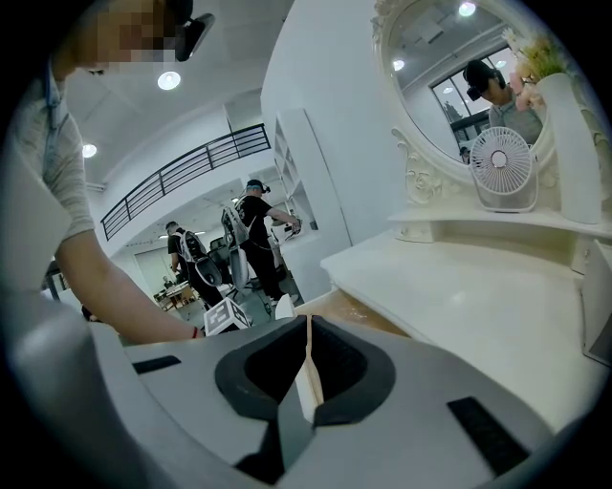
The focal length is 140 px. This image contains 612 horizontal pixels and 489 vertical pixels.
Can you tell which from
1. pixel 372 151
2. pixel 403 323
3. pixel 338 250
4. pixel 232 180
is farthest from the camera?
pixel 232 180

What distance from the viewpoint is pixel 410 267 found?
321 millimetres

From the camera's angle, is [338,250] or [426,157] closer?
[426,157]

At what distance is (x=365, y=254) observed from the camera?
509 mm

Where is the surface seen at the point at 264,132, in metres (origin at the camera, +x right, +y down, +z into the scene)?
(-1.115, -2.896, 3.042)

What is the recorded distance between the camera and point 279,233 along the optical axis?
267.1cm

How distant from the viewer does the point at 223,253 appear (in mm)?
2248

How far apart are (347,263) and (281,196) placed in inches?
148.02

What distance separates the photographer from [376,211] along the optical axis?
2.516ft

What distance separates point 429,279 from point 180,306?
17.007ft

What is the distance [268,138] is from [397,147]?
364.8 cm

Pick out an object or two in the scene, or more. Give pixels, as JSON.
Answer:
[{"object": "mirror", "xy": [460, 68]}]

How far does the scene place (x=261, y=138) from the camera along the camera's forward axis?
304.0 cm

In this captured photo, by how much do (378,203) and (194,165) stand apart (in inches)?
170.18

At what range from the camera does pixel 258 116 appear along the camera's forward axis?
3.06 m

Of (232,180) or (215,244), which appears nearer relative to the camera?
(215,244)

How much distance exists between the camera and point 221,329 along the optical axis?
202 mm

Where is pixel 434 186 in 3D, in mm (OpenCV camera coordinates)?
(428, -200, 376)
